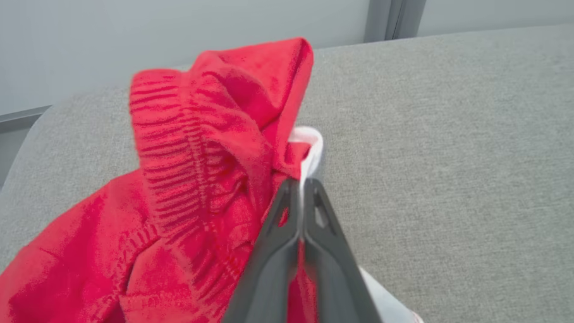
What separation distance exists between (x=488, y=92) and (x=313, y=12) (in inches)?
16.68

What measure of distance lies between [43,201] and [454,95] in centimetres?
35.9

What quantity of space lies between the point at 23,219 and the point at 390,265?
0.29 m

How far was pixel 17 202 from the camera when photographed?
0.26m

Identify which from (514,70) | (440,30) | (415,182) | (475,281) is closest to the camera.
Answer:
(475,281)

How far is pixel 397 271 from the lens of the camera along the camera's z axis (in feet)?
0.64

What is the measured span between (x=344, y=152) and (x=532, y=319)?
0.16m

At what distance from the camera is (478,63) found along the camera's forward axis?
10.96 inches

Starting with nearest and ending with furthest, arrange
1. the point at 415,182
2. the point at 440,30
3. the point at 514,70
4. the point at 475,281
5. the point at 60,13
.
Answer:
1. the point at 475,281
2. the point at 415,182
3. the point at 514,70
4. the point at 60,13
5. the point at 440,30

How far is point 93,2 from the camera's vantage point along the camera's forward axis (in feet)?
1.74

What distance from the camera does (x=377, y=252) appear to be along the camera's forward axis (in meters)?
0.20

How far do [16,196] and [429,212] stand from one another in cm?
34.1

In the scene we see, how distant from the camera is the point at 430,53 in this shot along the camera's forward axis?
0.29 meters

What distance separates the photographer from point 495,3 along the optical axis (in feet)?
2.00

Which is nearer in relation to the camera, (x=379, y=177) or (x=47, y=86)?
(x=379, y=177)

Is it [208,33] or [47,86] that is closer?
[208,33]

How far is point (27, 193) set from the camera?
0.27 m

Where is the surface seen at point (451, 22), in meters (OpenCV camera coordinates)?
(0.346, -0.293, 0.645)

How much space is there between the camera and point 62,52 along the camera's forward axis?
0.61 meters

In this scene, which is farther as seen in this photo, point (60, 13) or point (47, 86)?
point (47, 86)

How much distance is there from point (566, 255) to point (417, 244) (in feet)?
0.31

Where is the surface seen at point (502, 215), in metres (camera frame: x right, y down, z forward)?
(0.147, 0.037, 0.204)

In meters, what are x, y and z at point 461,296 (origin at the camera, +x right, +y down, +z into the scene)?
(0.108, 0.083, 0.184)
